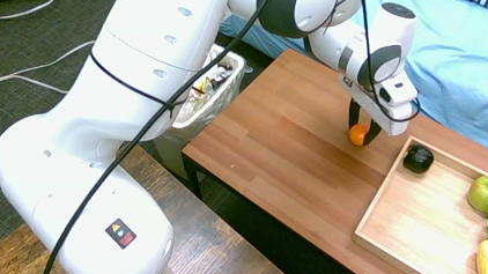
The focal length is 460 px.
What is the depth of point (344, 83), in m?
1.063
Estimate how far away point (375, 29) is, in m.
0.839
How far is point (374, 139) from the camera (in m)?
1.038
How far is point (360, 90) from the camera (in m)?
1.010
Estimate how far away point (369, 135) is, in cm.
102.7
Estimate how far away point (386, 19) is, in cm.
84.3
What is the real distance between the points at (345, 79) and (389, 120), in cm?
15.7
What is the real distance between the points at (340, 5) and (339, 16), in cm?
2.8
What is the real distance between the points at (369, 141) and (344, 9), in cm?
49.1
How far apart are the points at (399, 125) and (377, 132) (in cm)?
9.6
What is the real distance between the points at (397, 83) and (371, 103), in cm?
8.3
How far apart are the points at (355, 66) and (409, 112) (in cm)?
19.0
